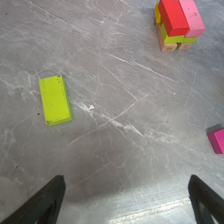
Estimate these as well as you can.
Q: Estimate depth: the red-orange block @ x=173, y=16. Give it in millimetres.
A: That's 203mm.
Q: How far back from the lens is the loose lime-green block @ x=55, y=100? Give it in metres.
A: Roughly 0.172m from the viewpoint.
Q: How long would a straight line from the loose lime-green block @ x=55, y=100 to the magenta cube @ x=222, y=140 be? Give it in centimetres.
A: My estimate is 24.4cm.
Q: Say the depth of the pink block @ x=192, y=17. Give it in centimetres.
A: 20.9cm or so.
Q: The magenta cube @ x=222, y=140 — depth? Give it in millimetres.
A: The magenta cube @ x=222, y=140 sits about 191mm away.
